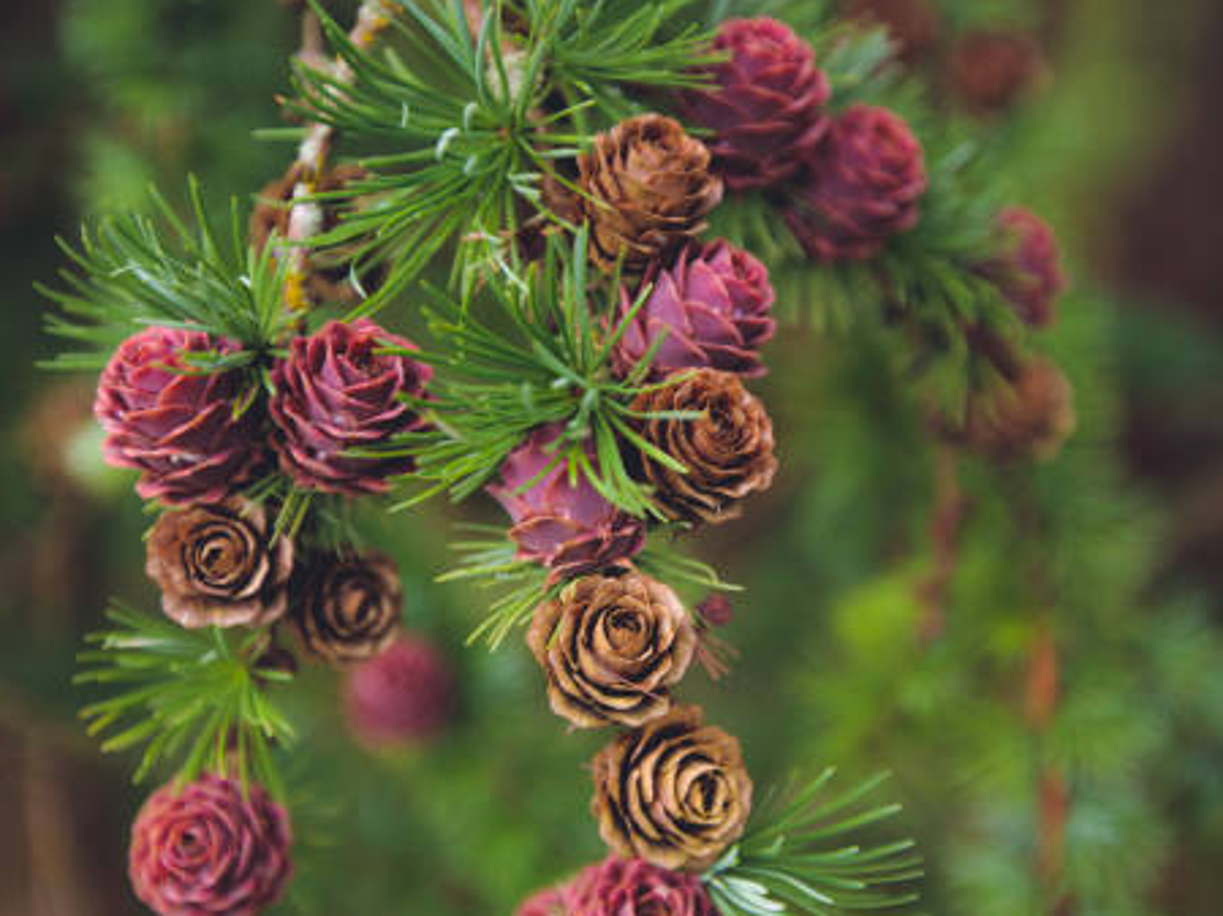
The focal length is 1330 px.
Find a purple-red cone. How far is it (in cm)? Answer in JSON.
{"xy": [178, 417], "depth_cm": 18.6}
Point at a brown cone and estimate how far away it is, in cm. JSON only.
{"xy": [612, 648], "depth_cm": 17.6}
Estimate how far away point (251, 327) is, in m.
0.19
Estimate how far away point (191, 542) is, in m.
0.19
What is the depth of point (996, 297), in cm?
23.5
